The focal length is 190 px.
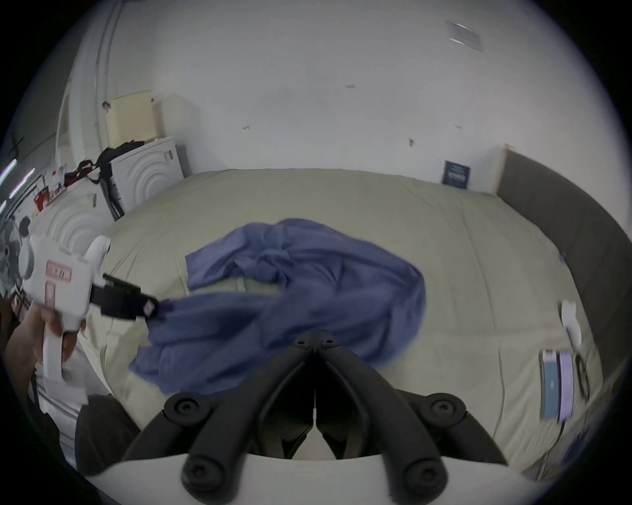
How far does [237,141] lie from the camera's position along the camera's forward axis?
1.030 meters

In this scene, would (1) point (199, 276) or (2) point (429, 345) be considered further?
(1) point (199, 276)

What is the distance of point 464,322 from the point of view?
231 millimetres

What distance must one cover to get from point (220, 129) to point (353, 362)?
57.20 inches

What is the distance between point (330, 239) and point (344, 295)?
12.2cm

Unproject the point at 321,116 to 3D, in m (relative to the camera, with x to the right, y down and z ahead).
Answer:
(0.028, -0.745, 0.851)

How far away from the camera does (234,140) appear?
3.377ft

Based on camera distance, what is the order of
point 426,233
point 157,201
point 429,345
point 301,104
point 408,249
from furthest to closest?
point 301,104 > point 157,201 > point 426,233 > point 408,249 > point 429,345

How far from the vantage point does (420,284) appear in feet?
0.752

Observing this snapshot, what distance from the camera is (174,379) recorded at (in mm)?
156

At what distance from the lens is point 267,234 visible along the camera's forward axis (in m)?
0.358

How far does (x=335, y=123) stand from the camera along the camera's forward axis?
857mm

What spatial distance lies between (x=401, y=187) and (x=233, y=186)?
28.14 inches

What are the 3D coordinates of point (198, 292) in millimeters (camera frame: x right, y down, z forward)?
(-212, 72, 290)

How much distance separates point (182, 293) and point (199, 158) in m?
1.373

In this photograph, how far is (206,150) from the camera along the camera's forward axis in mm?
1110

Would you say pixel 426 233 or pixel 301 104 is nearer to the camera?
pixel 426 233

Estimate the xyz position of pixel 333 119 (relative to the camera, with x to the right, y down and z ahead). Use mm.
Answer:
(92, -724, 847)

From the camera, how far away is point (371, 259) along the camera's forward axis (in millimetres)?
280

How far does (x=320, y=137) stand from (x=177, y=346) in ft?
3.585

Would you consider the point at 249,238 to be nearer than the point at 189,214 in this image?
Yes

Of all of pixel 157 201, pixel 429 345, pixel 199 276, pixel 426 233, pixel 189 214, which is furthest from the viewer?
pixel 157 201

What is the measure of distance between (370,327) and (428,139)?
105.2 centimetres
